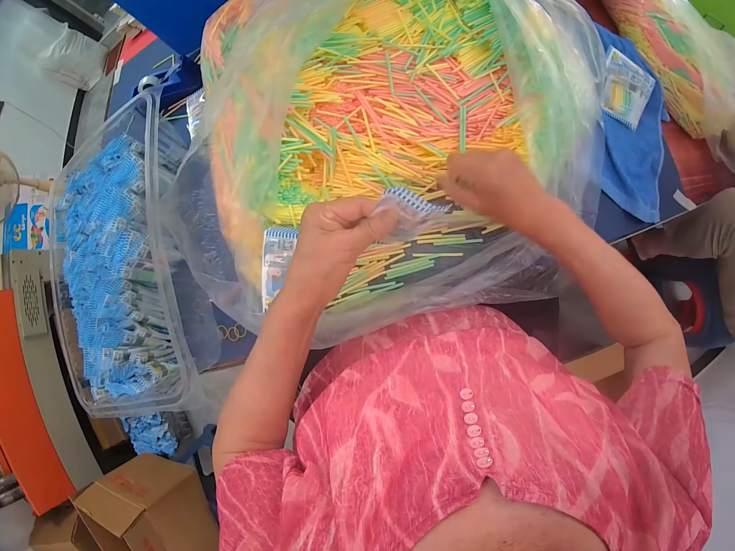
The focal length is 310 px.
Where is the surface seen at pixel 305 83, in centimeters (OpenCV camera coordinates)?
(-8.0, -23.8, 32.6)

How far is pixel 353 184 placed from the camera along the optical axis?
0.380 m

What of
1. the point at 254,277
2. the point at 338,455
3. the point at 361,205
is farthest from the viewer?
the point at 254,277

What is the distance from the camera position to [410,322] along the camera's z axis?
13.67 inches

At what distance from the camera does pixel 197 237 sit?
33.9 cm

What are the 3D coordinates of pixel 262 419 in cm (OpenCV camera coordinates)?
(-10.7, 14.4, 27.5)

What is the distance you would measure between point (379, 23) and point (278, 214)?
0.297 metres

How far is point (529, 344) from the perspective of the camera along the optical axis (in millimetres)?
305

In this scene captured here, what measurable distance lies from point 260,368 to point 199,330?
0.214 meters

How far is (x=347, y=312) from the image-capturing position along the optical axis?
35.9 cm

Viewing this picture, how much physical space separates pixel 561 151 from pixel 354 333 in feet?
1.103

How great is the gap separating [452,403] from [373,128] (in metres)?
0.326

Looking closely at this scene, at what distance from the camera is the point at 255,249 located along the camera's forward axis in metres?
0.375

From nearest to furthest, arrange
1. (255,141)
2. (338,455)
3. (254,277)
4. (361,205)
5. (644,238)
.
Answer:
(338,455) < (361,205) < (255,141) < (254,277) < (644,238)

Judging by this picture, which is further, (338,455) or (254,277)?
(254,277)

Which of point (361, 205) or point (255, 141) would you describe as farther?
point (255, 141)

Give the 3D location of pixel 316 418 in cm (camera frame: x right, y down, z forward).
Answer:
(-4.9, 13.2, 26.3)

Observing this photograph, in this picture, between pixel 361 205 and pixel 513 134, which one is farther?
pixel 513 134

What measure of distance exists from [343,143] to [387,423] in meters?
0.312

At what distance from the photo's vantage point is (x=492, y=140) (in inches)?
13.70

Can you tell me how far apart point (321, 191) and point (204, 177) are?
0.502 ft

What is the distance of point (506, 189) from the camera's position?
0.842 ft

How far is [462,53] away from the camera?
32.5 cm
